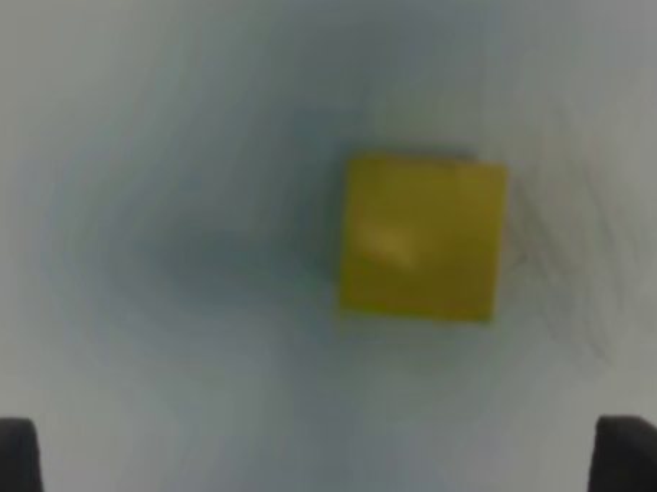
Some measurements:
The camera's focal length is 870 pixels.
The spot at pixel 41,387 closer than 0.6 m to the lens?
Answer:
yes
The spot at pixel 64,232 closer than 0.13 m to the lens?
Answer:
no
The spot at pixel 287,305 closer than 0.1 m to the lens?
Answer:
no
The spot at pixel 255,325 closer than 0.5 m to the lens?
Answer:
yes
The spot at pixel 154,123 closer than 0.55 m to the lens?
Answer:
yes
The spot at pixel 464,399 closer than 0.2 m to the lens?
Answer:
no
